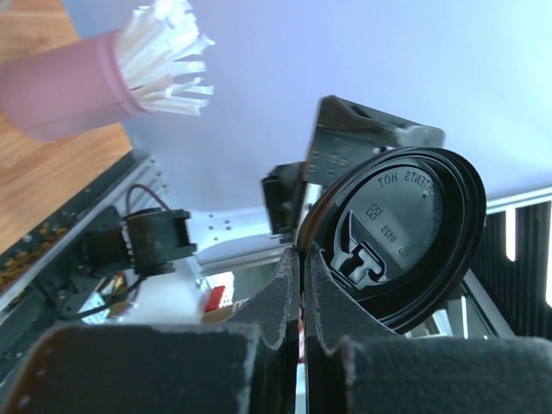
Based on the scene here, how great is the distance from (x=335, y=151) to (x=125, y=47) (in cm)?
31.5

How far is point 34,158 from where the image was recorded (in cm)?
49.9

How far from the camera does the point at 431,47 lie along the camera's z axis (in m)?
0.676

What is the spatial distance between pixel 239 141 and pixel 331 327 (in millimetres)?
732

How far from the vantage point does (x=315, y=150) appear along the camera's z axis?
0.844 feet

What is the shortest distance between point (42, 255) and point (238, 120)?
0.424m

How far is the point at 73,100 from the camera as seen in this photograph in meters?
0.463

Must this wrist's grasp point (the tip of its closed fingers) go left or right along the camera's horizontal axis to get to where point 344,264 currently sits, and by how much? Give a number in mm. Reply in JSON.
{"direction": "right", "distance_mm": 19}

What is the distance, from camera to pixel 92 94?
45.7cm

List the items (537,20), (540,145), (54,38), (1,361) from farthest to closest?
(540,145), (537,20), (54,38), (1,361)

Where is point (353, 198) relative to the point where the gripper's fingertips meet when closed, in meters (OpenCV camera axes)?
(0.021, -0.022, 0.000)

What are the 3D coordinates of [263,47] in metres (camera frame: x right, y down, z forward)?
(-0.022, -0.294, 0.693)

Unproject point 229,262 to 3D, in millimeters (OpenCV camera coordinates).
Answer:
(-108, 133, 904)

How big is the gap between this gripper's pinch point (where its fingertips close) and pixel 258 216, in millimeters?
458

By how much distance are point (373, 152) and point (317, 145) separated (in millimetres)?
43

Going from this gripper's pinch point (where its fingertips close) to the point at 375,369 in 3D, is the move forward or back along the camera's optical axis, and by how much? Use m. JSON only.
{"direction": "back", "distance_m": 0.118}

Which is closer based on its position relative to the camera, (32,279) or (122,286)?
(32,279)

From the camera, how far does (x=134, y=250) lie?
1.607 feet

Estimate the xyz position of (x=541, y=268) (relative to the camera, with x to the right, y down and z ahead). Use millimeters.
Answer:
(2565, 596, 3376)

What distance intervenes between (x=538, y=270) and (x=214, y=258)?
12.223 ft

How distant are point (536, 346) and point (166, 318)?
29.36 inches

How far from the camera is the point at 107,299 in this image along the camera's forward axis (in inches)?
22.34

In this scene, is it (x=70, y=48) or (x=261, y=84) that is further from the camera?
(x=261, y=84)

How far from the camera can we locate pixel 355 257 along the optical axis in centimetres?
15.9

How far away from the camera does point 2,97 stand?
467 millimetres

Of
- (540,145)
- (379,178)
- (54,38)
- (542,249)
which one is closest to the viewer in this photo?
(379,178)

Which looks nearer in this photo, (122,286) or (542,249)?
(122,286)
